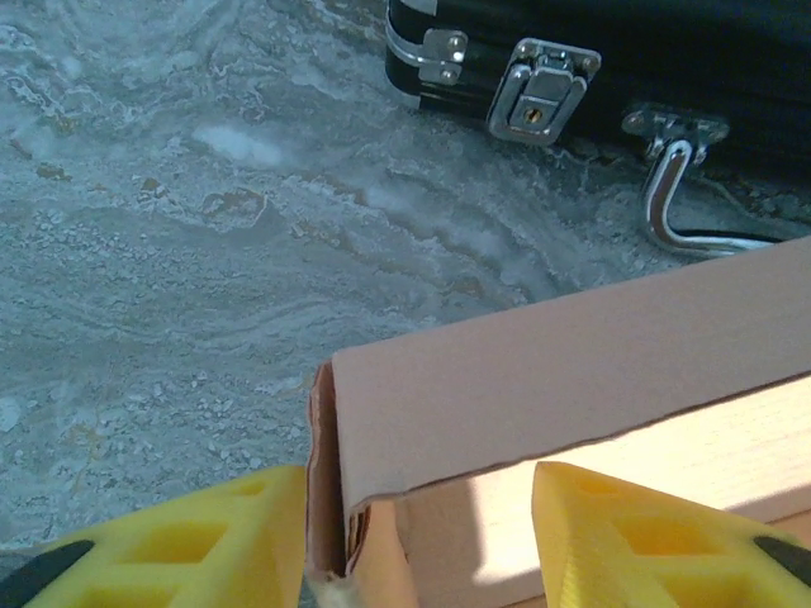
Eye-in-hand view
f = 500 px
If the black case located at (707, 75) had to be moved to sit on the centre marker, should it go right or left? Left
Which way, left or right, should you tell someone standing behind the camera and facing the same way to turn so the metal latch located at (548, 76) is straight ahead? Right
